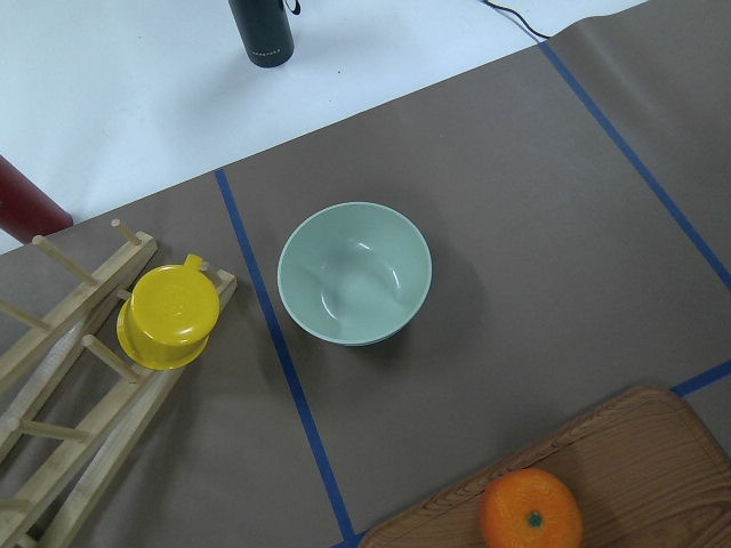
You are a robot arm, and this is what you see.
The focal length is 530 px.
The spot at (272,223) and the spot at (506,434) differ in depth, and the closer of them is the spot at (506,434).
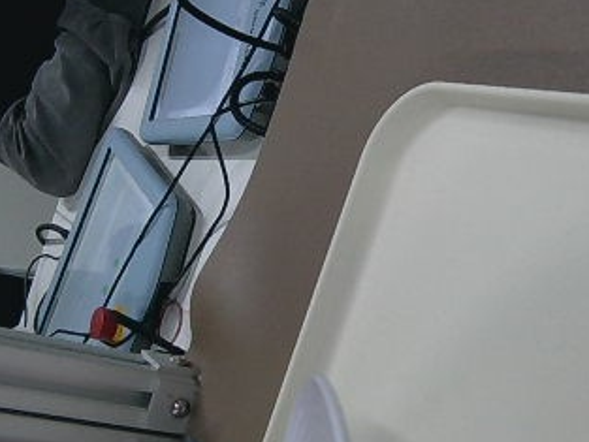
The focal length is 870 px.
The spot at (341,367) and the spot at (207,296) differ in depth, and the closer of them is the spot at (341,367).
